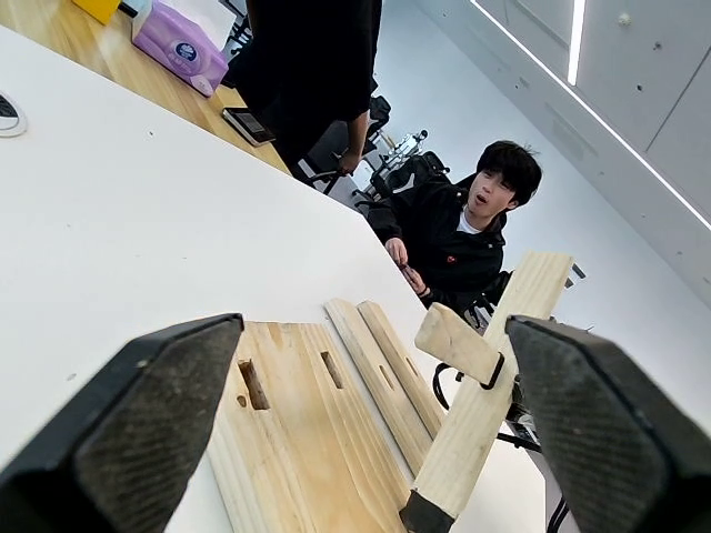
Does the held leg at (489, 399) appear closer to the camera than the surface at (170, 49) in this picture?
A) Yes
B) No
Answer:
A
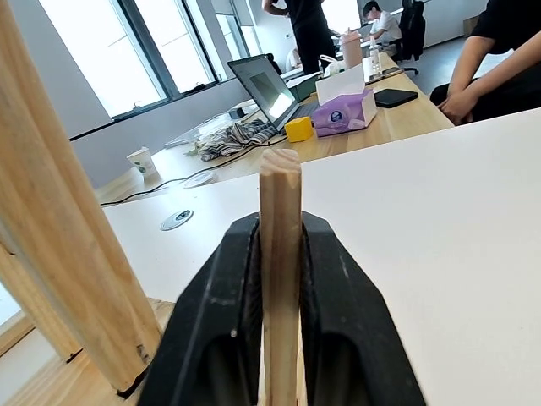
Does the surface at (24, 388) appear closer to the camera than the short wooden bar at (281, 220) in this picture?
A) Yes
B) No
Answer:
B
